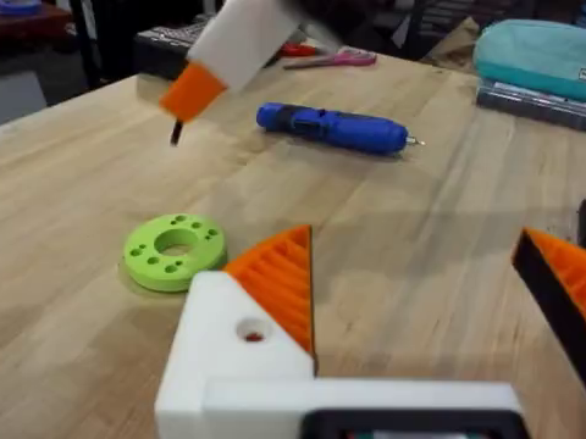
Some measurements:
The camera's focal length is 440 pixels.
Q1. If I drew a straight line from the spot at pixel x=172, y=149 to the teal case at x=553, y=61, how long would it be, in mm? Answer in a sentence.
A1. The teal case at x=553, y=61 lies at a distance from the spot at pixel x=172, y=149 of about 619 mm.

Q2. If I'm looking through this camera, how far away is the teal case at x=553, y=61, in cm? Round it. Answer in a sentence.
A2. The camera sees the teal case at x=553, y=61 at a depth of 71 cm.

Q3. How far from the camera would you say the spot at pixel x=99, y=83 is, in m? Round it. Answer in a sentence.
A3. The spot at pixel x=99, y=83 appears at a camera distance of 2.69 m.

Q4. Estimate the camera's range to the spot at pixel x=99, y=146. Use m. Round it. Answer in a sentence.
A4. In this image, the depth of the spot at pixel x=99, y=146 is roughly 0.57 m.

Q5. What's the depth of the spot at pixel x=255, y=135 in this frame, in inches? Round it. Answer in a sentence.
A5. Measured from the camera, the spot at pixel x=255, y=135 is 24 in away.

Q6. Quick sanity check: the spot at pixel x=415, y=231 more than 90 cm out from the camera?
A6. No.

